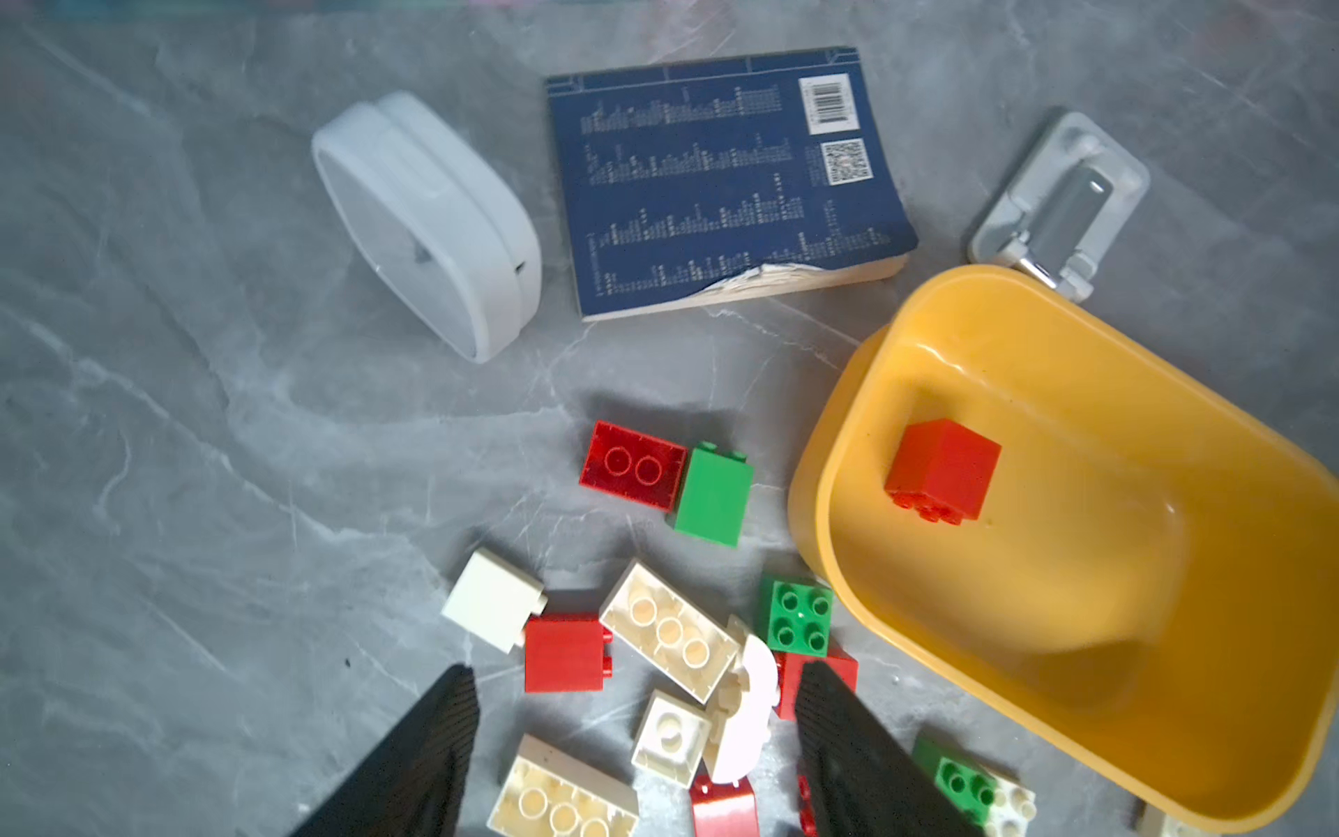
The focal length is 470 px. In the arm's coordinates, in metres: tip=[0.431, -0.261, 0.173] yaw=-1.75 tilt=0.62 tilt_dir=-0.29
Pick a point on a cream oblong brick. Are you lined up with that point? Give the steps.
Cream oblong brick: at (666, 631)
Where the gripper would land, going straight down: (620, 578)
Error right in the image ≈ 0.022 m
Error up in the image ≈ -0.024 m
Image right, in the arm's axes = (cos(yaw), sin(yaw)) = (cos(-1.75), sin(-1.75)) = (-0.178, -0.984)
Image up, in the arm's axes = (-sin(yaw), cos(yaw)) = (0.984, -0.178)
Move = error right * image right + error up * image up = 0.022 * (-0.178, -0.984) + (-0.024) * (0.984, -0.178) = (-0.028, -0.017) m
Target = tip + move = (0.431, -0.261) + (-0.028, -0.017) = (0.403, -0.278) m
Length of the move = sqrt((-0.028)^2 + (-0.017)^2) = 0.033 m
Lined up (within 0.02 m)? 0.033 >= 0.02, so no
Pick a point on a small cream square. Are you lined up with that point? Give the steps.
Small cream square: at (670, 736)
Where the gripper would land, going straight down: (620, 578)
Error right in the image ≈ 0.026 m
Error up in the image ≈ -0.077 m
Image right, in the arm's axes = (cos(yaw), sin(yaw)) = (cos(-1.75), sin(-1.75)) = (-0.178, -0.984)
Image up, in the arm's axes = (-sin(yaw), cos(yaw)) = (0.984, -0.178)
Move = error right * image right + error up * image up = 0.026 * (-0.178, -0.984) + (-0.077) * (0.984, -0.178) = (-0.080, -0.012) m
Target = tip + move = (0.431, -0.261) + (-0.080, -0.012) = (0.351, -0.273) m
Length of the move = sqrt((-0.080)^2 + (-0.012)^2) = 0.081 m
Lined up (within 0.02 m)? 0.081 >= 0.02, so no
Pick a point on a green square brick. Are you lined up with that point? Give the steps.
Green square brick: at (797, 615)
Where the gripper would land, going straight down: (620, 578)
Error right in the image ≈ 0.089 m
Error up in the image ≈ -0.018 m
Image right, in the arm's axes = (cos(yaw), sin(yaw)) = (cos(-1.75), sin(-1.75)) = (-0.178, -0.984)
Image up, in the arm's axes = (-sin(yaw), cos(yaw)) = (0.984, -0.178)
Move = error right * image right + error up * image up = 0.089 * (-0.178, -0.984) + (-0.018) * (0.984, -0.178) = (-0.034, -0.084) m
Target = tip + move = (0.431, -0.261) + (-0.034, -0.084) = (0.397, -0.345) m
Length of the move = sqrt((-0.034)^2 + (-0.084)^2) = 0.091 m
Lined up (within 0.02 m)? 0.091 >= 0.02, so no
